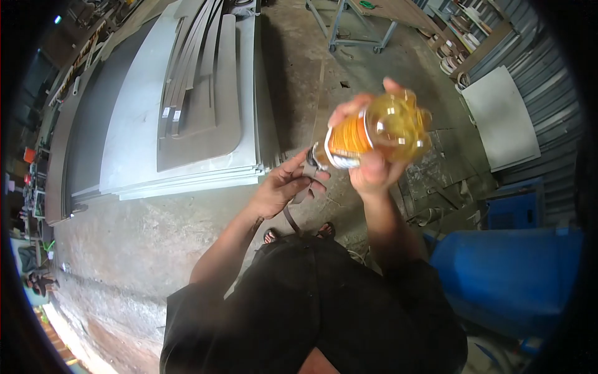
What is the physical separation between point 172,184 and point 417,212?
1825 mm

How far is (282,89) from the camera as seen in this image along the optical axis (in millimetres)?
1598

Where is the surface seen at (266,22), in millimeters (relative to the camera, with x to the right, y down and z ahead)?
(-395, -1988, 1717)

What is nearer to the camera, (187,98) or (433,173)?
(187,98)

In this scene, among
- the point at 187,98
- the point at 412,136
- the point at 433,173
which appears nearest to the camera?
the point at 412,136

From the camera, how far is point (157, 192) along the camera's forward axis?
2.912ft

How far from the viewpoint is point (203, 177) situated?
0.852 m

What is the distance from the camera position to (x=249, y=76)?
932mm

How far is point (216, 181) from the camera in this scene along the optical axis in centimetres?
86.8

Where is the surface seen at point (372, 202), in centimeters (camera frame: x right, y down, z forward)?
(9.4, 2.5, 23.1)

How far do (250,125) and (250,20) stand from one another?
105.6 centimetres

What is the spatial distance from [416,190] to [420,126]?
168.3 cm

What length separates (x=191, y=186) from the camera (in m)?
0.871

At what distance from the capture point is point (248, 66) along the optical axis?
0.942 meters

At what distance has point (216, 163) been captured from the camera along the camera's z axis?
0.842 metres

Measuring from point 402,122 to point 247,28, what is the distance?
4.968ft

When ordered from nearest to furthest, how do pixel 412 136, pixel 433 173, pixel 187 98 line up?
pixel 412 136, pixel 187 98, pixel 433 173

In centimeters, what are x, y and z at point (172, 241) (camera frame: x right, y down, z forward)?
(-111.7, 51.4, 136.1)

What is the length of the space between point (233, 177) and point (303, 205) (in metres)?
0.712

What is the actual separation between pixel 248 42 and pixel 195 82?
463 millimetres

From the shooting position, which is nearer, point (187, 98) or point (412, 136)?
point (412, 136)

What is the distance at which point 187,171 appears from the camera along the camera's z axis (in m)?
0.836
